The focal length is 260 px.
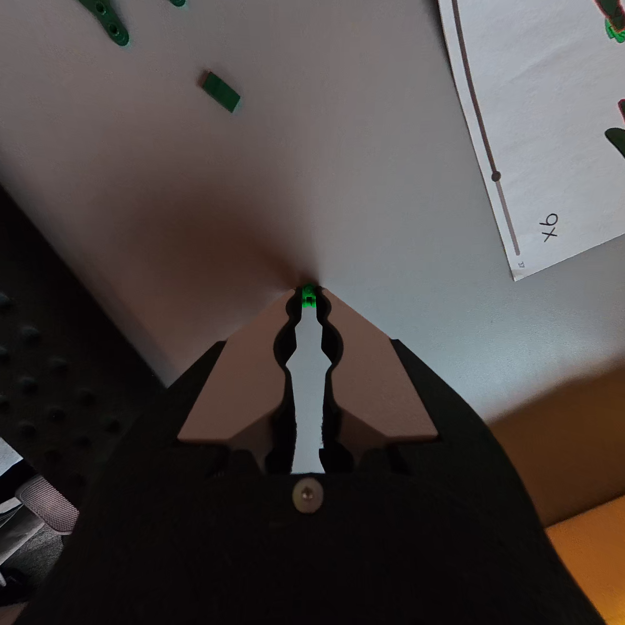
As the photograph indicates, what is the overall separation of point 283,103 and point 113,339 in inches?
6.40

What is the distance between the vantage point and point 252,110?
0.132m

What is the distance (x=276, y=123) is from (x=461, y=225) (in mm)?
112

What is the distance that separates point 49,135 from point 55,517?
45.8 centimetres

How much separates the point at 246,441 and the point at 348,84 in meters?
0.161

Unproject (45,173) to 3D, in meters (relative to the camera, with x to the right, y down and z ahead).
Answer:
(-0.143, -0.074, 0.140)

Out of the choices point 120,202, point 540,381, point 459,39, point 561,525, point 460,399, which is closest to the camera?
point 460,399

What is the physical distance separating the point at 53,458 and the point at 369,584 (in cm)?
21.7

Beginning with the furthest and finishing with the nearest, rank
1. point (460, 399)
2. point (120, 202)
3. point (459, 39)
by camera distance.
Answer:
1. point (120, 202)
2. point (459, 39)
3. point (460, 399)

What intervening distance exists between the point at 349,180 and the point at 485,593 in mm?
151

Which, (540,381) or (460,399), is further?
(540,381)

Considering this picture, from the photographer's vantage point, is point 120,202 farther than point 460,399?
Yes

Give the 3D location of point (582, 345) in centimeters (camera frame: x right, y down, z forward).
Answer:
(16.7, 2.0, 16.2)

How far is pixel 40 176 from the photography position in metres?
0.141

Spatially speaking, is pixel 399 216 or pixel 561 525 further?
pixel 561 525

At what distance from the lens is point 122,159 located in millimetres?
139

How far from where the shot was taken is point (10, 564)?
46.39 inches

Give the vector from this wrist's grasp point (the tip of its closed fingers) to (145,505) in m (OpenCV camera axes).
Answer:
(-0.031, 0.051, -0.101)

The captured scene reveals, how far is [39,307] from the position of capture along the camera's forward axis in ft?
0.462

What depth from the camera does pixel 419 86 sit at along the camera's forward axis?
0.128 m

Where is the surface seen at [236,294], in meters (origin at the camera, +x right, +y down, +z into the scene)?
(-0.045, -0.011, 0.157)

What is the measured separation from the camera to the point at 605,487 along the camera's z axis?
190mm

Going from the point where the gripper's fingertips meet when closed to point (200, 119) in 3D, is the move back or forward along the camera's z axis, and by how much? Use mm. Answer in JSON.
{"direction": "back", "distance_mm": 20}

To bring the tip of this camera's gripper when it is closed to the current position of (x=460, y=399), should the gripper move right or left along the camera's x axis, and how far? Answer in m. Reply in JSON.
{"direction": "right", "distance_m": 0.043}

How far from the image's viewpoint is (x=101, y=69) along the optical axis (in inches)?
5.03

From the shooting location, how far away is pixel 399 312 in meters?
0.159

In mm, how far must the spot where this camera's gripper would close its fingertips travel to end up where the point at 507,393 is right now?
147
